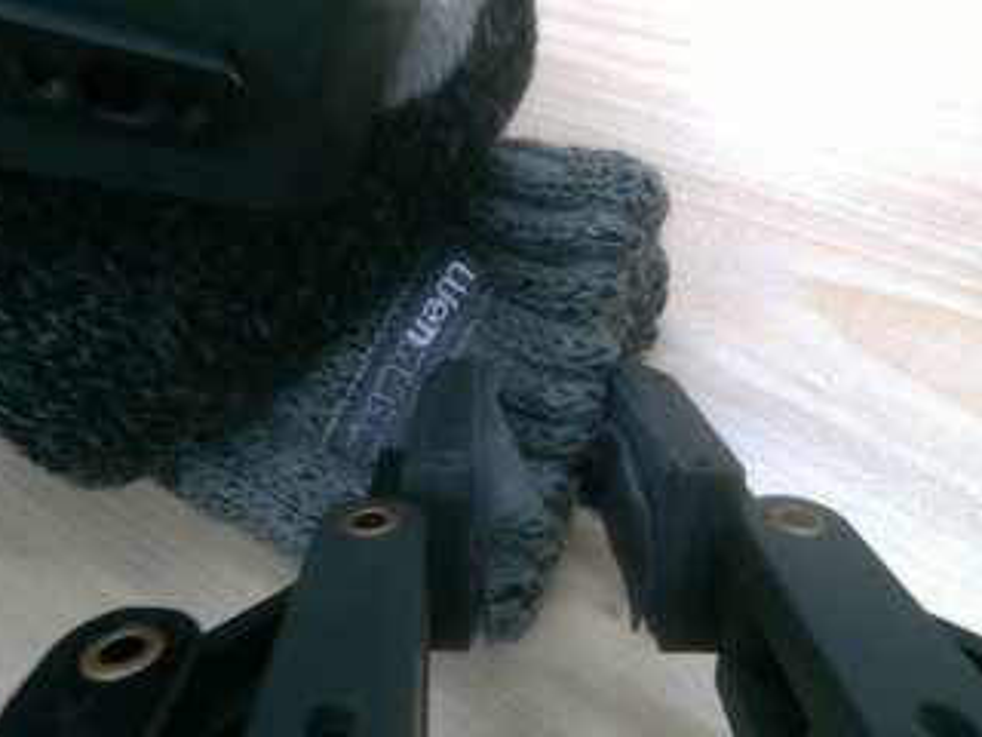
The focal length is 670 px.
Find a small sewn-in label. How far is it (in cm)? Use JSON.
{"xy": [425, 330], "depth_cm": 10.1}
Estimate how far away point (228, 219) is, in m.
0.092
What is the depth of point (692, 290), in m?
0.140
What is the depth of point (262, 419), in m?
0.104
